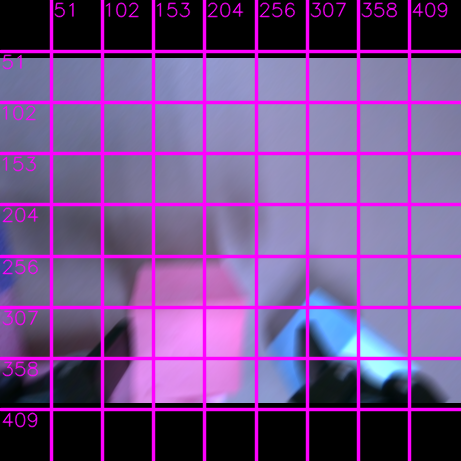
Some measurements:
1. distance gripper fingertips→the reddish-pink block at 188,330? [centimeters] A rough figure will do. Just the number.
3
